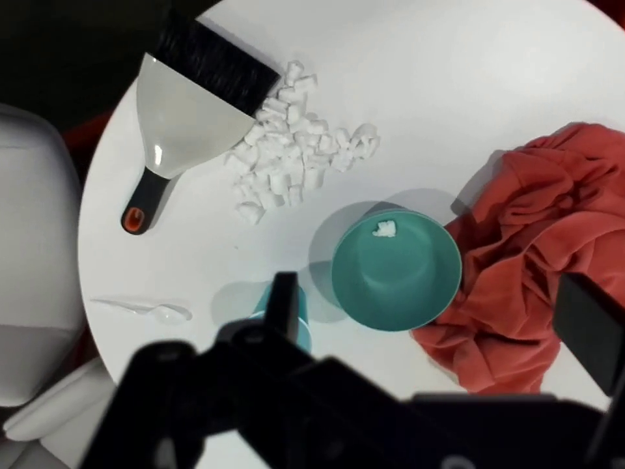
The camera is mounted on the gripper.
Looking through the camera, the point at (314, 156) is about 637 millimeters away.
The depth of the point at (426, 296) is 668 millimeters.
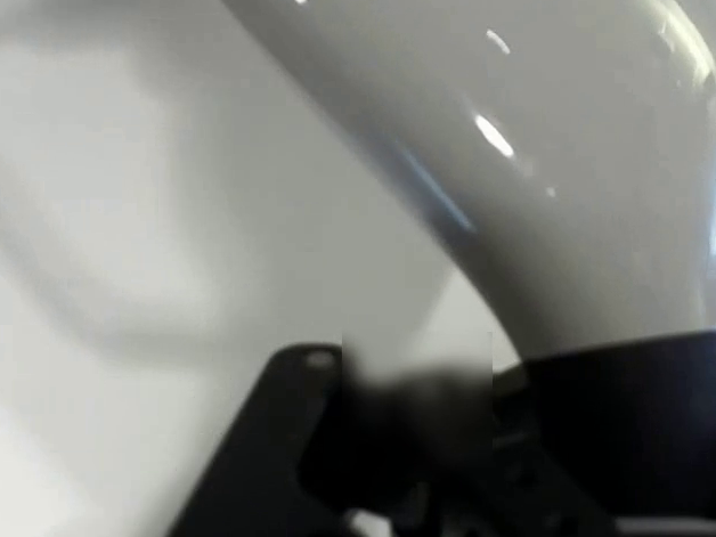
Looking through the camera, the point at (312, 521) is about 96 millimeters away.
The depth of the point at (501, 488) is 91 millimeters.
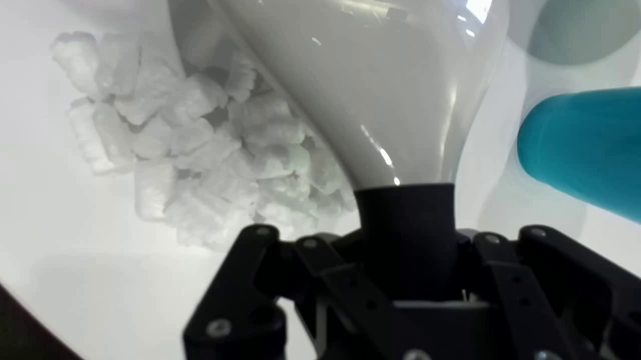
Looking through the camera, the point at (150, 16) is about 173 millimeters away.
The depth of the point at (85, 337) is 204 millimeters.
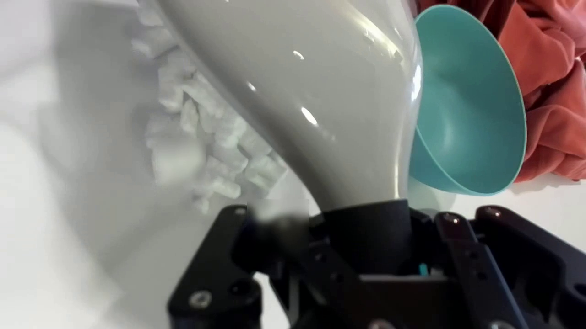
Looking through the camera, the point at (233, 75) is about 119 millimeters away.
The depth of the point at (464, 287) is 81 millimeters.
